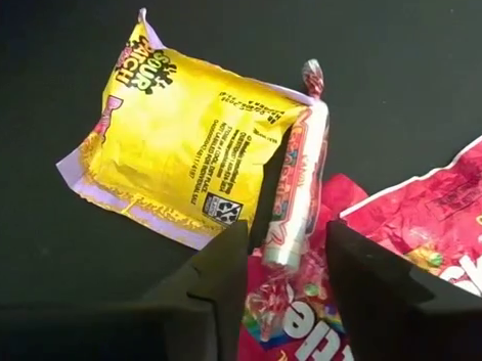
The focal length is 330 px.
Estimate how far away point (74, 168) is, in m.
0.123
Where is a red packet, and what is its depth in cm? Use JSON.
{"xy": [479, 219], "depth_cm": 10.8}
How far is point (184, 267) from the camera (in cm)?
7.4
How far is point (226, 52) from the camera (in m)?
0.142
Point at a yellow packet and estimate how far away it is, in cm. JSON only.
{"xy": [175, 151], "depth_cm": 11.4}
